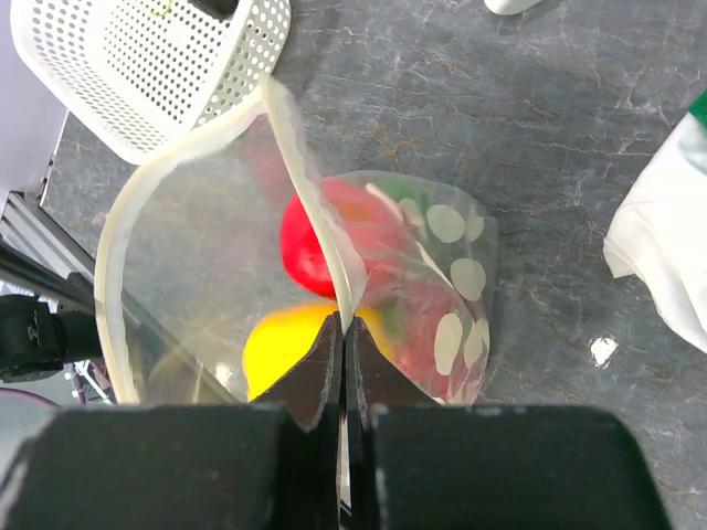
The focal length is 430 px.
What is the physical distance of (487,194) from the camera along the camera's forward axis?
340mm

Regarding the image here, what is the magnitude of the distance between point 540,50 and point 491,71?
0.122 ft

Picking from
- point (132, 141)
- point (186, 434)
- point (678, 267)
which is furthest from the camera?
point (132, 141)

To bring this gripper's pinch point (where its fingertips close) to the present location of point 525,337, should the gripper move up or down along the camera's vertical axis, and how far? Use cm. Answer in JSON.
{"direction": "down", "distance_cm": 3.3}

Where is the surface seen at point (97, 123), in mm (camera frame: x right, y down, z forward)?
(-256, -144, 432)

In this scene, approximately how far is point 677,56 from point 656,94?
0.025 m

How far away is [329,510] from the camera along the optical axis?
0.224 ft

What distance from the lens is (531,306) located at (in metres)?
0.325

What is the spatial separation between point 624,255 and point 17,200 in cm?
80.3

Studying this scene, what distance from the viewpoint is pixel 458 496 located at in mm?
30

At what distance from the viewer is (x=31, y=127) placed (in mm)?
647

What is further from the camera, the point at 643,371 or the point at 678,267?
the point at 643,371

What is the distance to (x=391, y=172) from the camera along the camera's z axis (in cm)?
37.1

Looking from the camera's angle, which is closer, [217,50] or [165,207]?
[165,207]

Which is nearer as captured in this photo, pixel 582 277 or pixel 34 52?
pixel 582 277

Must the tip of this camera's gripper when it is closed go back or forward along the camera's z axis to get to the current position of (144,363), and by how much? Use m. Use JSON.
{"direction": "forward", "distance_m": 0.047}

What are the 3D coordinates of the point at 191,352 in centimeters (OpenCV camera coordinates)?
(-8.1, 4.4, 21.8)

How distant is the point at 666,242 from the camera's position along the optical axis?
27.1 cm

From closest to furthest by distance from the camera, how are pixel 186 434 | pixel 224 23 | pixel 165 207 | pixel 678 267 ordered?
pixel 186 434, pixel 165 207, pixel 678 267, pixel 224 23

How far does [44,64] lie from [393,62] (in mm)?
405

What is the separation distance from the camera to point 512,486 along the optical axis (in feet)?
0.099

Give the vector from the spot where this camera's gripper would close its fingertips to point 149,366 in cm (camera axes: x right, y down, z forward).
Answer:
(-9.1, 2.5, 4.8)

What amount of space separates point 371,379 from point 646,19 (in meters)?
0.340

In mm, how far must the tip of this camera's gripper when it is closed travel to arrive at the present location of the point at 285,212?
110

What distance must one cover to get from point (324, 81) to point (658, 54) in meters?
0.264

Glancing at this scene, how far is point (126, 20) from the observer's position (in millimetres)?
535

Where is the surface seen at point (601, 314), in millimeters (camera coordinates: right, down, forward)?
(177, 34, 304)
